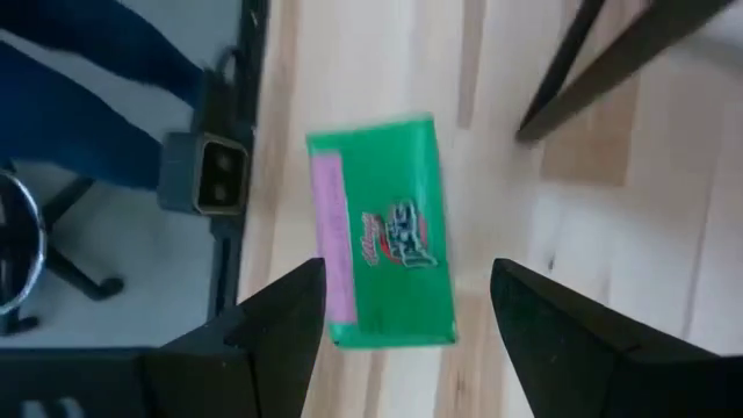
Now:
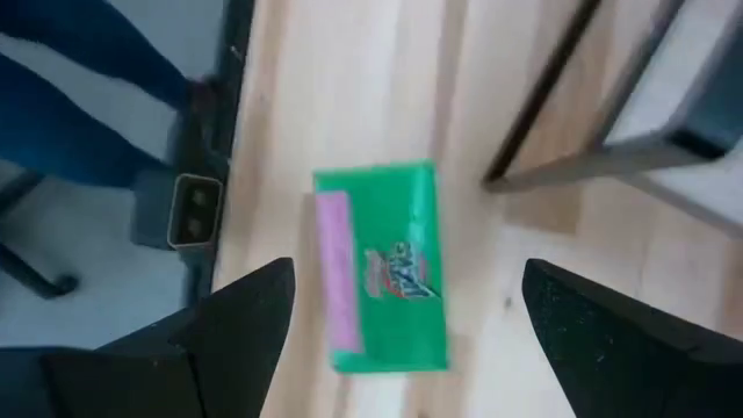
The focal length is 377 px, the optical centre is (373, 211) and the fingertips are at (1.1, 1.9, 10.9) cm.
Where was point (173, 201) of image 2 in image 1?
[197, 163]
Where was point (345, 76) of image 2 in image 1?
[366, 34]
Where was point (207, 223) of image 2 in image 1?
[233, 189]
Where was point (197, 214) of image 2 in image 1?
[223, 179]
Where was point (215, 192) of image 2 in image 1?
[239, 157]
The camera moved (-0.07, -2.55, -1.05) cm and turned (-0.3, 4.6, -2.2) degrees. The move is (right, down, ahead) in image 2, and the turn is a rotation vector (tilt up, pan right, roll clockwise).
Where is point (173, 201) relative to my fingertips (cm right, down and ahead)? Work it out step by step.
In image 1: (197, 163)
Lens distortion: small
Corrected for the turn = (197, 163) rotated by (0.3, -4.6, 2.2) degrees = (161, 151)
Disparity in y = 151 - 201 = -50 px
Pixels from centre = 151 - 211 = -60 px
Depth = (focal length * move down - pixels from centre * move ahead) / disparity = (377 * (-2.55) - (-60) * (-1.05)) / (-50) = (-961.35 - 63) / (-50) = -1024.35 / (-50) = 20.5 cm
Right of the camera = (x - centre x) * depth / focal length = (173 - 373) * 20.5 / 377 = -10.9 cm
Down from the camera = (y - centre y) * depth / focal length = (201 - 211) * 20.5 / 377 = -0.5 cm
From the fingertips = (right, down, depth) - fingertips = (-10.9, -0.5, 20.5) - (1.1, 1.9, 10.9) = (-12.0, -2.4, 9.6) cm
Between the fingers? no
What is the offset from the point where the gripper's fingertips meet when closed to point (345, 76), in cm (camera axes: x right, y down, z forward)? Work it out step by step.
In image 1: (366, 34)
Lens distortion: small
Corrected for the turn = (366, 34) rotated by (0.3, -4.6, 2.2) degrees = (342, 30)
Disparity in y = 30 - 76 = -46 px
Pixels from centre = 30 - 211 = -181 px
Depth = (focal length * move down - pixels from centre * move ahead) / disparity = (377 * (-2.55) - (-181) * (-1.05)) / (-46) = (-961.35 - 190.05) / (-46) = -1151.4 / (-46) = 25.0 cm
Right of the camera = (x - centre x) * depth / focal length = (345 - 373) * 25.0 / 377 = -1.9 cm
Down from the camera = (y - centre y) * depth / focal length = (76 - 211) * 25.0 / 377 = -9.0 cm
From the fingertips = (right, down, depth) - fingertips = (-1.9, -9.0, 25.0) - (1.1, 1.9, 10.9) = (-3.0, -10.9, 14.1) cm
Between the fingers? no
